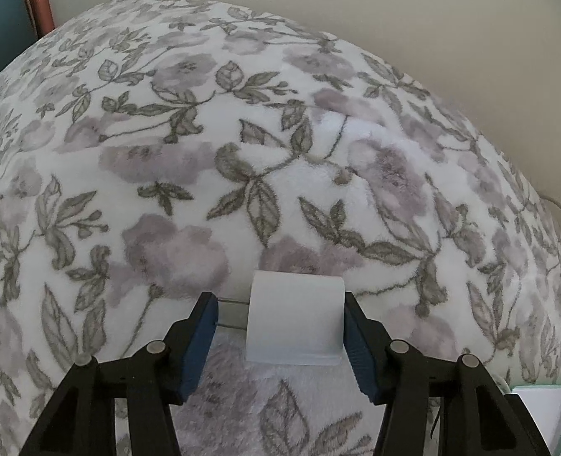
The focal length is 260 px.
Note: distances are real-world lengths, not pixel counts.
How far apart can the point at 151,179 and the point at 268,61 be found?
0.549ft

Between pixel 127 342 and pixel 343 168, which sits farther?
pixel 343 168

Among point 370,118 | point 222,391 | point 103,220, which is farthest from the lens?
point 370,118

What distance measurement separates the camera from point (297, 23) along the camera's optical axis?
270 millimetres

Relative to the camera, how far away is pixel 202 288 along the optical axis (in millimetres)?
129

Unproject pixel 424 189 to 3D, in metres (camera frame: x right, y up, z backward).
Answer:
(0.112, 0.030, -0.176)

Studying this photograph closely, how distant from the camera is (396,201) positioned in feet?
0.550

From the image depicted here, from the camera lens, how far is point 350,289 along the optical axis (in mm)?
140

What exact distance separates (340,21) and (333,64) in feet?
0.382

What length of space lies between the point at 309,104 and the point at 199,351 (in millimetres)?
193

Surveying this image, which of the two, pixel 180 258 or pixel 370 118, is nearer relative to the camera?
pixel 180 258

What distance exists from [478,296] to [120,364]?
0.731ft

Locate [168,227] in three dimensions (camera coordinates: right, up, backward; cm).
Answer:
(-6.5, 0.1, -13.9)

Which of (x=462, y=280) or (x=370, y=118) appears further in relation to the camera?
(x=370, y=118)

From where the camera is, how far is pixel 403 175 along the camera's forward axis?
0.581 ft

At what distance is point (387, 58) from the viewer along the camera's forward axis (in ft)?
0.886

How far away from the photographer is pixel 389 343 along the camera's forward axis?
0.078 meters

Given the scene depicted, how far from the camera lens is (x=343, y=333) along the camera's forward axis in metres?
0.102

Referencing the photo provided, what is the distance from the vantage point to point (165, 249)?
134mm

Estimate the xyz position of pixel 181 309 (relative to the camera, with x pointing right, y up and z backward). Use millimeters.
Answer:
(-52, -43, -123)

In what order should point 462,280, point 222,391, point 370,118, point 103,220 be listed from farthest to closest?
point 370,118 → point 462,280 → point 103,220 → point 222,391

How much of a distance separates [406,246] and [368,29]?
0.294m

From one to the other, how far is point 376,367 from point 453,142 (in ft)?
0.811
